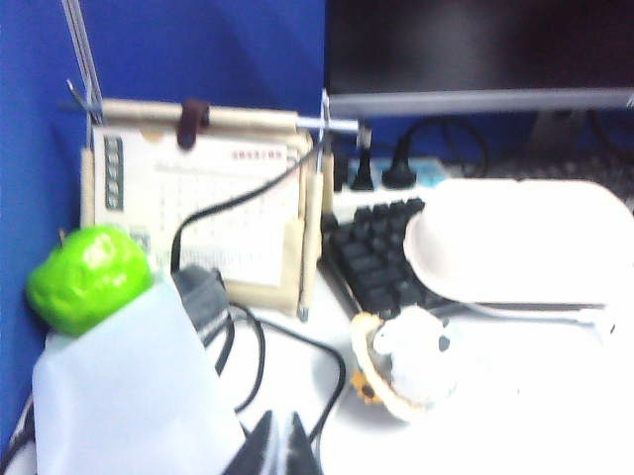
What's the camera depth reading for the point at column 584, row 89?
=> about 42.7 cm
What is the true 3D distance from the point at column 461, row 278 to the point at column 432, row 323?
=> about 7.6 cm
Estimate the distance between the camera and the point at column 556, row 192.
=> about 37.6 cm
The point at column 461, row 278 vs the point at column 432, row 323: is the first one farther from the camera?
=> yes
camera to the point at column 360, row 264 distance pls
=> about 37.9 cm
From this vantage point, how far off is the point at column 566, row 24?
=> about 38.9 cm
